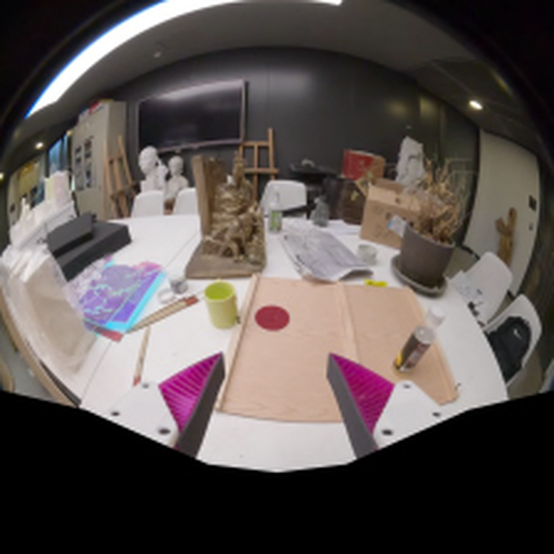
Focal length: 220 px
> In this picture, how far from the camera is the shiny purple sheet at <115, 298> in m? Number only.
0.528
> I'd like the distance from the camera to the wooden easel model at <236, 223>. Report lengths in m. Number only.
0.689
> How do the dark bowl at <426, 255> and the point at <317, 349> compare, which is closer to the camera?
point at <317, 349>
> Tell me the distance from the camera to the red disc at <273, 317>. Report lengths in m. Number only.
0.561
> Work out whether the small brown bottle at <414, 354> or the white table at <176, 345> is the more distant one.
white table
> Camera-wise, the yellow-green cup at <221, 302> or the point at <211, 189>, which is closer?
yellow-green cup at <221, 302>
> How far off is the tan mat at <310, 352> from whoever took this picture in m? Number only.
0.474
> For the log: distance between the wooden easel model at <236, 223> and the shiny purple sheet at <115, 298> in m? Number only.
0.471
